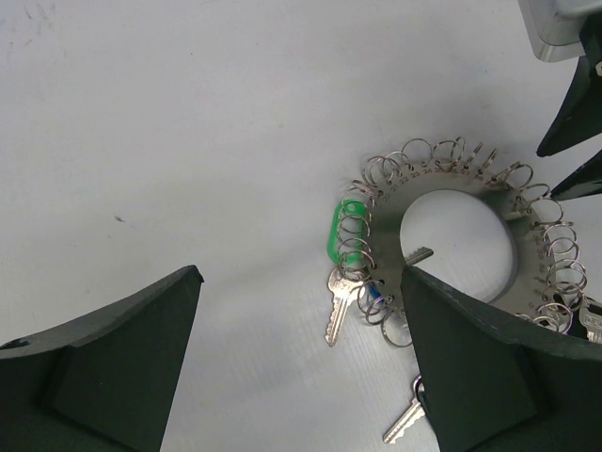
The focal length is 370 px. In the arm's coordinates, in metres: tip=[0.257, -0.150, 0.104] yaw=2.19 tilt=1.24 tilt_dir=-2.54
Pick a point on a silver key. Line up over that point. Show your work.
Silver key: pixel (336, 308)
Spot straight below the gripper: (293, 307)
Offset right in the picture ≈ 0.027 m
Offset up in the picture ≈ -0.001 m
Picture right, in the arm's axes = (cos(yaw), sin(yaw)) = (cos(2.19), sin(2.19)) = (-0.580, 0.814)
Picture up, in the arm's axes = (-sin(yaw), cos(yaw)) = (-0.814, -0.580)
Move = offset right · picture right + offset up · picture up = 0.027 · (-0.580, 0.814) + (-0.001) · (-0.814, -0.580) = (-0.015, 0.023) m
New position = tip + move = (0.257, -0.150) + (-0.015, 0.023) = (0.242, -0.127) m
Distance to move = √((-0.015)² + 0.023²) = 0.027 m
Lined up before the move (within 0.02 m)? 0.027 ≥ 0.02, so no
